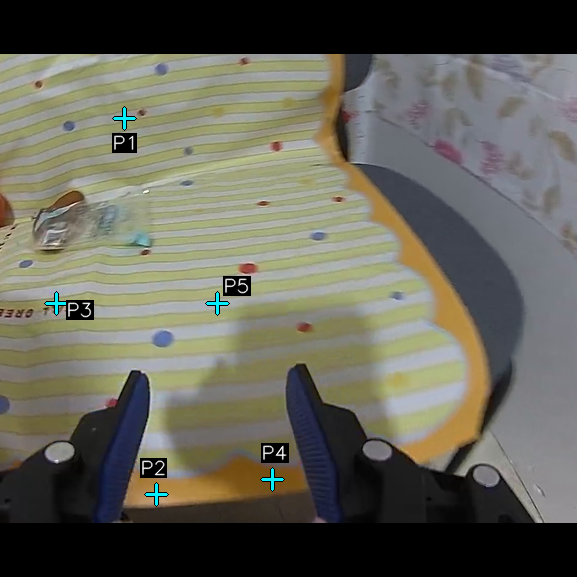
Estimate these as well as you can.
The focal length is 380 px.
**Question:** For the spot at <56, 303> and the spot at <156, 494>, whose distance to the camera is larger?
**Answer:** spot at <56, 303>

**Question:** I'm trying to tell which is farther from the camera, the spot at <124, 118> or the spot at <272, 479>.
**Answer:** spot at <124, 118>

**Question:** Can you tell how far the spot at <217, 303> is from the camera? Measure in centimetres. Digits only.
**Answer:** 28.5

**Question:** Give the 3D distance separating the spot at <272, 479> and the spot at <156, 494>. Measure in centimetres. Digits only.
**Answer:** 7.4

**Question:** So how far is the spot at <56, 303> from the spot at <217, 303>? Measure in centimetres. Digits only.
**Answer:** 13.6

